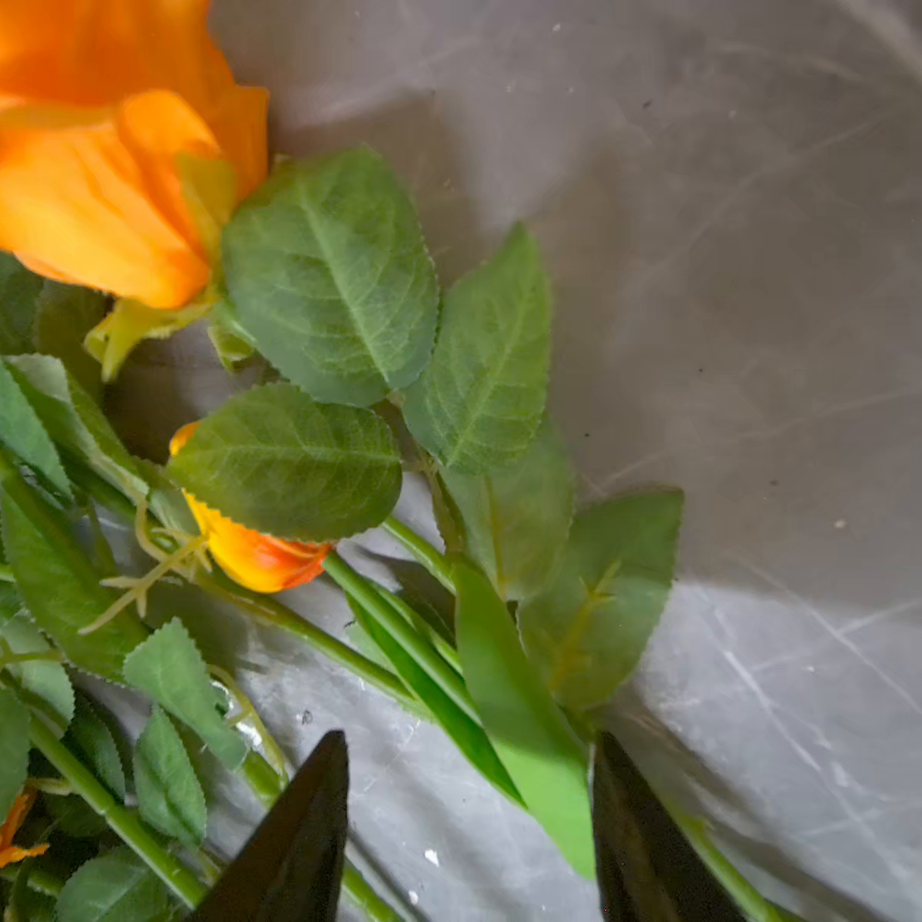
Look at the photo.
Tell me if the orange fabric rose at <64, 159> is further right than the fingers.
no

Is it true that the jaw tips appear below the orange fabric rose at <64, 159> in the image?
yes

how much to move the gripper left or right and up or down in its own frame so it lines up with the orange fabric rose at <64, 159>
left: 2.6 inches / up: 3.6 inches

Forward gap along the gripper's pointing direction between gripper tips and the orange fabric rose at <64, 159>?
1.3 inches

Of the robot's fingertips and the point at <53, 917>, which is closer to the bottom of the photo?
the point at <53, 917>

